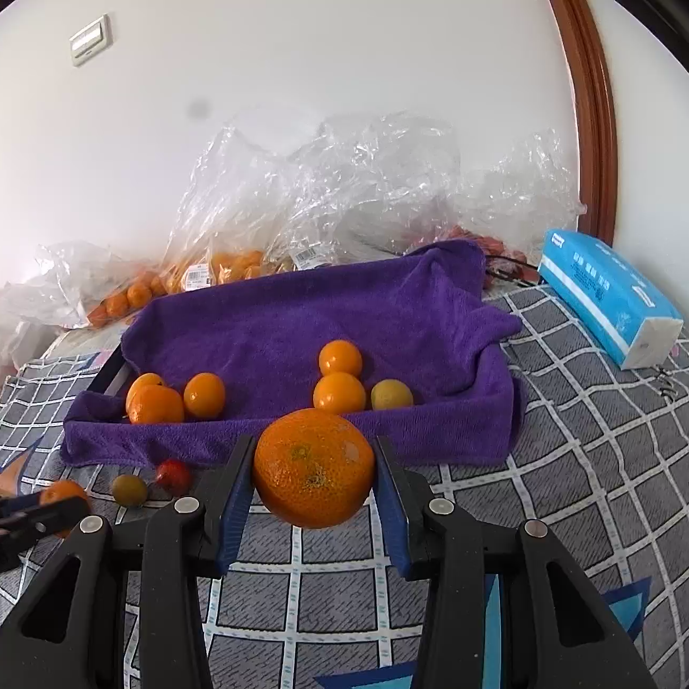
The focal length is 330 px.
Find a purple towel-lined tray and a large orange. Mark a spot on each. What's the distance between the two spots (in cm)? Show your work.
Purple towel-lined tray: at (421, 326), depth ≈ 27.7 cm
Large orange: at (315, 462), depth ≈ 9.5 cm
Gap in the image plane ≈ 11.2 cm
Depth gap = 27.7 − 9.5 = 18.2 cm
Distance = √(gap in the image plane² + depth gap²) = √(11.2² + 18.2²) = 21.4 cm
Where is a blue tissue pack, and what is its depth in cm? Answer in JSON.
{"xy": [583, 262], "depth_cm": 21.0}
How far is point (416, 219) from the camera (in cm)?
32.0
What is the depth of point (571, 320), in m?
0.223
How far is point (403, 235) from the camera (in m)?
0.340
